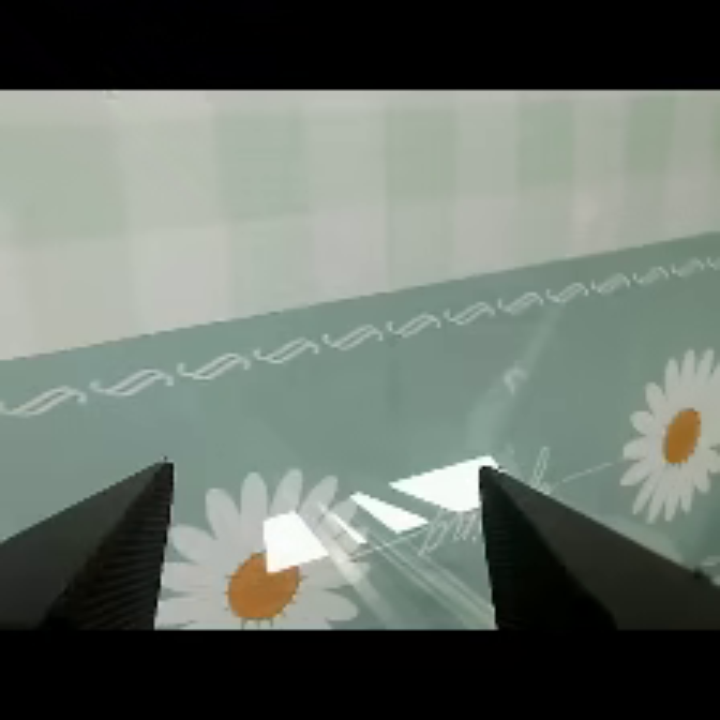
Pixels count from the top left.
Q1. Is the surface at (239, 245) nearer the camera than the surface at (583, 207), or is it the reverse?
A1. surface at (239, 245)

Q2. Which has the lower depth value, the surface at (683, 364) or the surface at (117, 461)?
A2. surface at (117, 461)

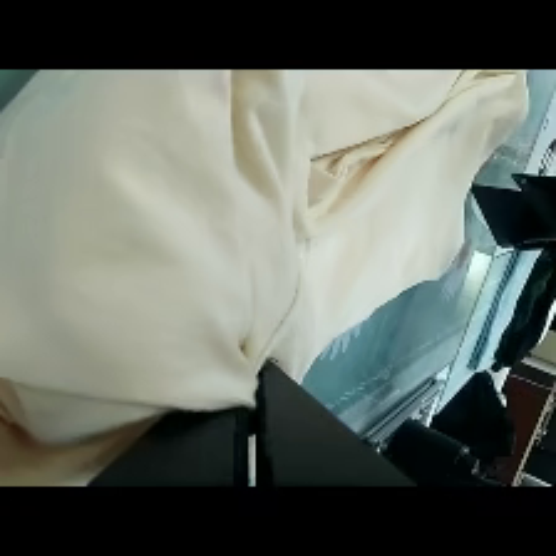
Q3. Is the surface at (522, 259) nearer the camera than the surface at (408, 358), or is it the reverse?
A3. surface at (408, 358)

Q4. Which has the lower depth value, the surface at (420, 395) or the surface at (398, 368)?
A4. surface at (398, 368)

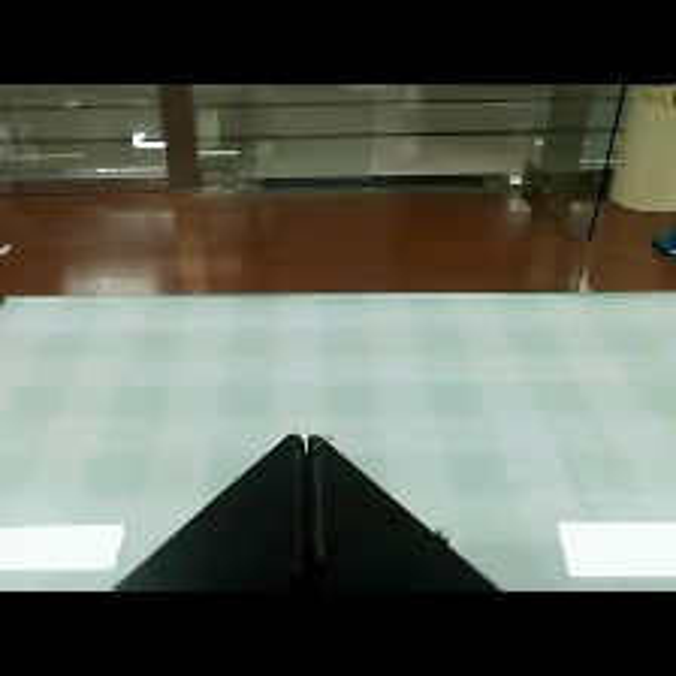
Q5. Is the surface at (19, 306) nearer the camera than the surface at (137, 532), or is it the reverse?
A5. surface at (137, 532)

Q6. Which has the lower depth value, the surface at (324, 300) or the surface at (665, 478)?
A6. surface at (665, 478)

